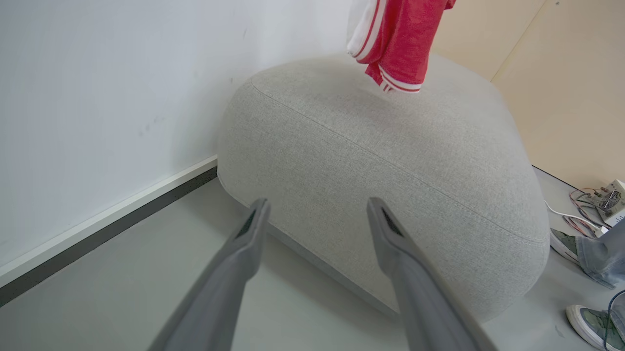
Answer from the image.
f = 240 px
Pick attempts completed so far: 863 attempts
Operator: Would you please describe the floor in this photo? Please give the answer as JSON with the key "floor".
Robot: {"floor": "smooth, plain grey floor"}
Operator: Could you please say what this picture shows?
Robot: A gripper's two dark fingers point towards a large, rounded grey fabric seat beside a white wall, with a red and white fabric item above it and a person's feet and some cables at the right.
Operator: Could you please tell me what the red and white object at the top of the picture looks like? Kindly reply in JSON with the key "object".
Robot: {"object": "a red and white fabric item with striped trim, like part of a jacket"}
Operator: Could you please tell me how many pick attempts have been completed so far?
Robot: So far, 863 attempts have been completed.
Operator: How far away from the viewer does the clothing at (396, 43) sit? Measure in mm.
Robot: 296
